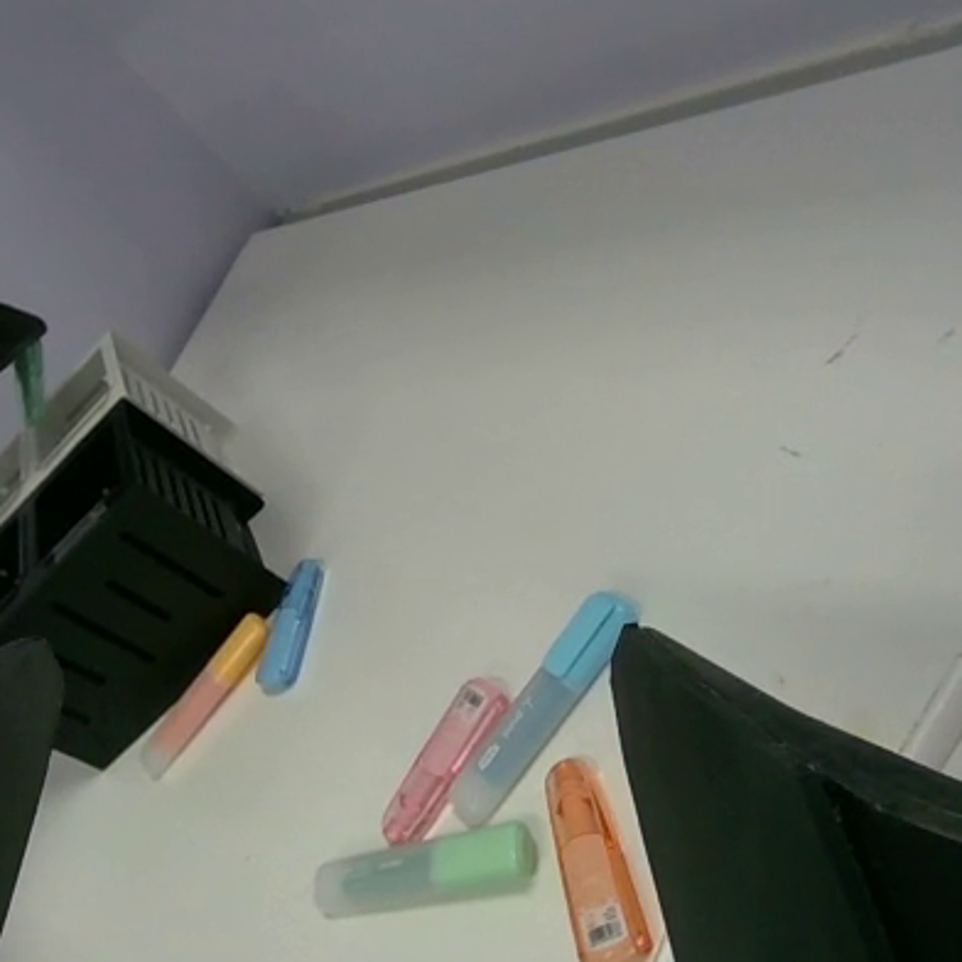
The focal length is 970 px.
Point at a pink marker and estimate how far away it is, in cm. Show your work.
Location: (479, 703)
Endpoints: (391, 842), (496, 679)
Span in the image = √((496 - 391)² + (842 - 679)²) = 194 px
Physical span ≈ 8.9 cm
Depth = focal length × physical span / span in the image = 970 × 8.9 / 194 = 44.5 cm
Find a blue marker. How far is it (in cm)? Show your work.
Location: (577, 656)
Endpoints: (459, 819), (622, 597)
Span in the image = √((622 - 459)² + (819 - 597)²) = 275 px
Physical span ≈ 12.0 cm
Depth = focal length × physical span / span in the image = 970 × 12.0 / 275 = 42.3 cm
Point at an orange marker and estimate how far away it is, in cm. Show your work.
Location: (600, 889)
Endpoints: (563, 873), (622, 857)
Span in the image = √((622 - 563)² + (873 - 857)²) = 61 px
Physical span ≈ 2.3 cm
Depth = focal length × physical span / span in the image = 970 × 2.3 / 61 = 36.6 cm
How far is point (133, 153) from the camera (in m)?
0.899
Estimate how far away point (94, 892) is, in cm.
58.4
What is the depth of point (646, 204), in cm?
56.7
